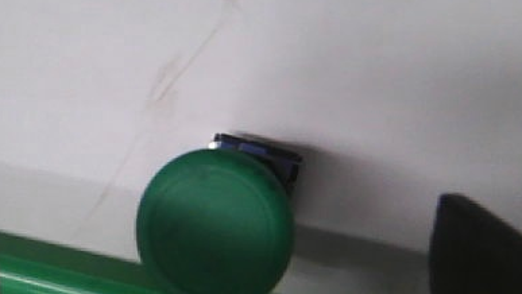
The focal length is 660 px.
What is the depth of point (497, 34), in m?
0.22
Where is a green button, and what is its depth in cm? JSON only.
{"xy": [215, 227], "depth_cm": 16.0}
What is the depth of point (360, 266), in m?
0.22
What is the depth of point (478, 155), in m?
0.22
